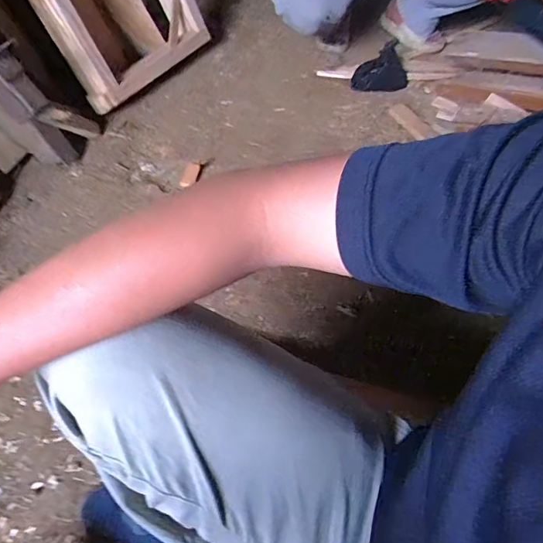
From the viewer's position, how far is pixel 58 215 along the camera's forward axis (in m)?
1.061

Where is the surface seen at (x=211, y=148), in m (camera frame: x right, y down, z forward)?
(-0.170, -0.346, 1.208)

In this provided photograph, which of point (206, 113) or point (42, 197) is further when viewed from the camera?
point (206, 113)

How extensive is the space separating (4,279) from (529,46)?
140.9cm

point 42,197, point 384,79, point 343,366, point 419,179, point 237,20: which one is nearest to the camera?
point 419,179

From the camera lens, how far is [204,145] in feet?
4.019

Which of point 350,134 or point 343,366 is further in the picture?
point 350,134

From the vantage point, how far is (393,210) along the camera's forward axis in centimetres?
26.9

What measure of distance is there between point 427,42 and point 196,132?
0.816 meters

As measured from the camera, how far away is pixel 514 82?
115.7 cm

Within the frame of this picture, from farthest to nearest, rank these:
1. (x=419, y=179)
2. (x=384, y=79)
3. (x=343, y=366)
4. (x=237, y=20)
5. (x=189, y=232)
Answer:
(x=237, y=20), (x=384, y=79), (x=343, y=366), (x=189, y=232), (x=419, y=179)

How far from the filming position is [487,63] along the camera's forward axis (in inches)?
46.99

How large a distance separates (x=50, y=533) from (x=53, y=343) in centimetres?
56.8

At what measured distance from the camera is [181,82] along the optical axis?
1373 mm

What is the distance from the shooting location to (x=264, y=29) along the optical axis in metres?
1.578

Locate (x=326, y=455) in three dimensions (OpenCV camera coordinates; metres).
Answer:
(0.048, 0.161, 0.380)

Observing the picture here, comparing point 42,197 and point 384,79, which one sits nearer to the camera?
point 42,197

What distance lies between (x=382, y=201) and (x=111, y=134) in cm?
117.2

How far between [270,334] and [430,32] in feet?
3.766

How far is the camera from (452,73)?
126.5 cm

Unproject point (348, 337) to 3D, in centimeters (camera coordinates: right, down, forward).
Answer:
(15.5, 13.3, 87.8)

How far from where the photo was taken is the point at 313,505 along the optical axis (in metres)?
0.376

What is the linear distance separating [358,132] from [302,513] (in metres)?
1.077
